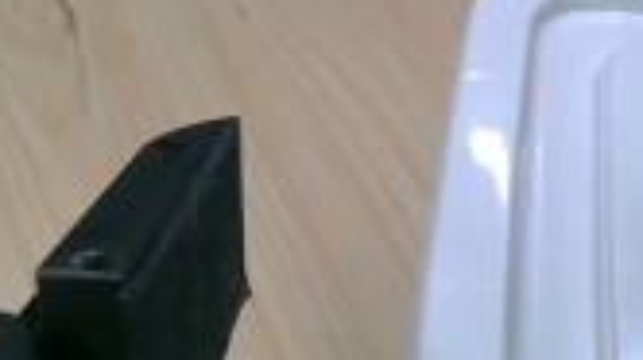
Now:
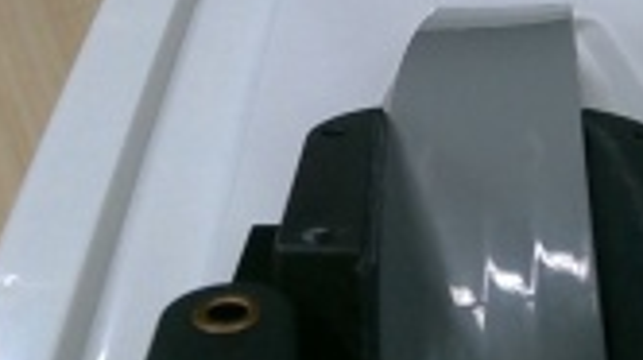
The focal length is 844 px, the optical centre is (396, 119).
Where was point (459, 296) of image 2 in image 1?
out of view
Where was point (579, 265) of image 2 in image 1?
out of view
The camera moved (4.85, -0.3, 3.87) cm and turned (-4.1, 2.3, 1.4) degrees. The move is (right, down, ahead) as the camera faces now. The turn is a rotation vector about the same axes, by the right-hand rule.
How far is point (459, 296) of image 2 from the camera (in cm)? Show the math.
Same point in image 1: out of view, so can't triangulate
Depth ~ 8.4 cm
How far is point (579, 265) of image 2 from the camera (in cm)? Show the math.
Same point in image 1: out of view, so can't triangulate
Depth ~ 8.4 cm
